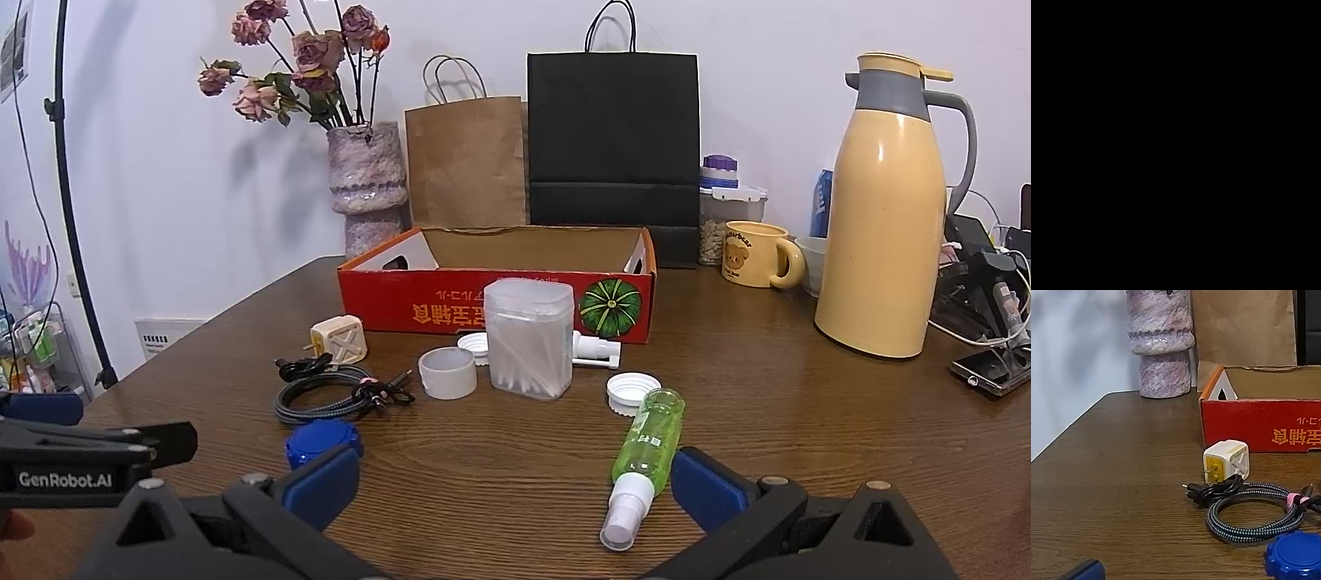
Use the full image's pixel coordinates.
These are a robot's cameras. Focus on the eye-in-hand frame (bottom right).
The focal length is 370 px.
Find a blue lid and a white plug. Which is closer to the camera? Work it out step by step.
Blue lid: pixel (1300, 561), depth ≈ 26.1 cm
White plug: pixel (1226, 463), depth ≈ 37.7 cm
Comparison: 26.1 < 37.7
Closer to the camera: blue lid
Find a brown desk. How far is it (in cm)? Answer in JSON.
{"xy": [1136, 497], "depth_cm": 39.0}
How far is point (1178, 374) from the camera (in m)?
0.722
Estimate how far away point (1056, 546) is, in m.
0.313
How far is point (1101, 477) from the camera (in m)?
0.436
